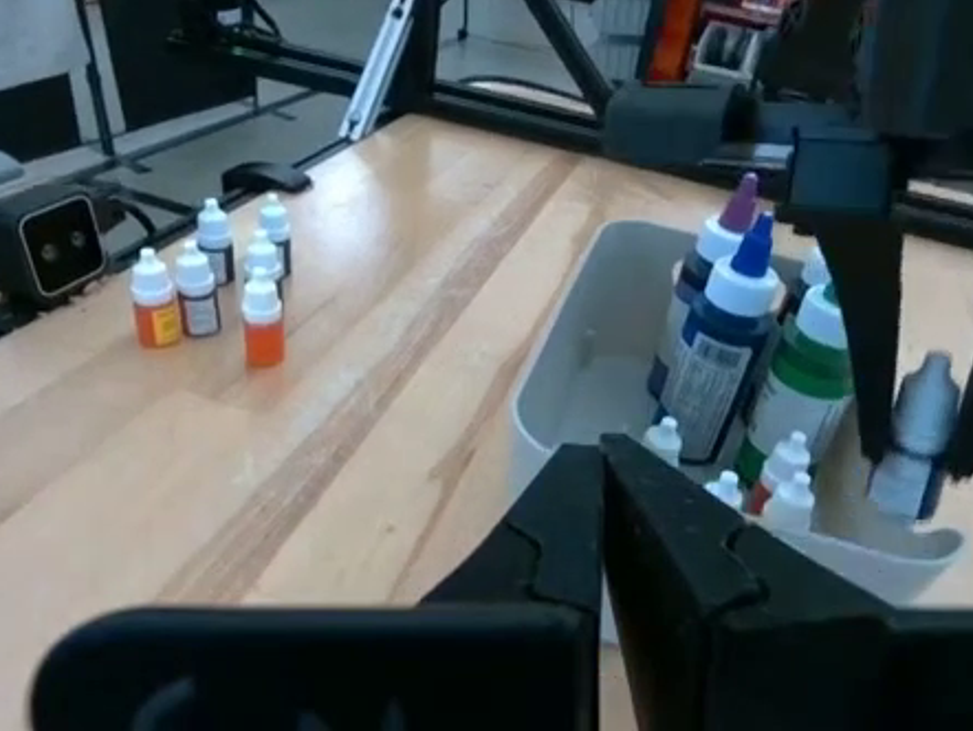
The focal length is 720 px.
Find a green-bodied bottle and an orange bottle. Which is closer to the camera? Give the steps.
Green-bodied bottle: at (806, 388), depth ~ 29.0 cm
Orange bottle: at (265, 324), depth ~ 33.9 cm
Comparison: 29.0 < 33.9
Answer: green-bodied bottle
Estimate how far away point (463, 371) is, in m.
0.372
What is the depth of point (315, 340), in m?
0.375
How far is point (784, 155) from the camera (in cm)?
18.3
